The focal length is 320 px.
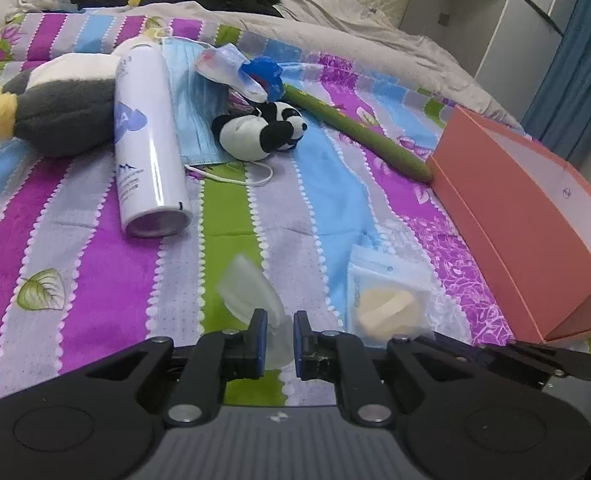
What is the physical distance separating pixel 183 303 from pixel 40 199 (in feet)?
0.647

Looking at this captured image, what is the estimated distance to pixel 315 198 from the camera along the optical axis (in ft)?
1.115

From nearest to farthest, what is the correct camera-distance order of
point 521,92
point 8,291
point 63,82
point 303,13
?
point 8,291 → point 63,82 → point 303,13 → point 521,92

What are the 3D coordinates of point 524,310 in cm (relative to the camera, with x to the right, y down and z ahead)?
(23.0, 6.9, 25.6)

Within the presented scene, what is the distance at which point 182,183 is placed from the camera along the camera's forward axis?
25.1cm

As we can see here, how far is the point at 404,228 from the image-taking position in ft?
1.124

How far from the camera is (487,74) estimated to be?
65.80 inches

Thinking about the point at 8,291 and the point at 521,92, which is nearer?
the point at 8,291

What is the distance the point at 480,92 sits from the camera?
2.743ft

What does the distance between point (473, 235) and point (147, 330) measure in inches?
14.08

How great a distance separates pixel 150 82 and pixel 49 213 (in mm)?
162

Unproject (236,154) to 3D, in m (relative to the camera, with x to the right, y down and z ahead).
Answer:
(-0.065, -0.096, 0.348)

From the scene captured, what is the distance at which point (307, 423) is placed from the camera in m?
0.055

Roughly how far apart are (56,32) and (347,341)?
2.647 feet

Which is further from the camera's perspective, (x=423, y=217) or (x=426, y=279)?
(x=423, y=217)

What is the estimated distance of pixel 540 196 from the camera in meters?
0.248

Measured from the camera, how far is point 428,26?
5.916ft

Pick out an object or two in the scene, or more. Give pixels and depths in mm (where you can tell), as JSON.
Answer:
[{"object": "pale yellow sponge", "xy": [384, 306]}, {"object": "panda", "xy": [260, 129], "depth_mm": 331}, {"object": "beige blanket", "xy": [367, 29], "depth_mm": 929}, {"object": "white can", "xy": [144, 141], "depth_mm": 241}, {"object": "blue mask", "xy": [195, 101], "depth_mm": 352}, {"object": "grey penguin", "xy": [53, 110], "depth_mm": 225}]
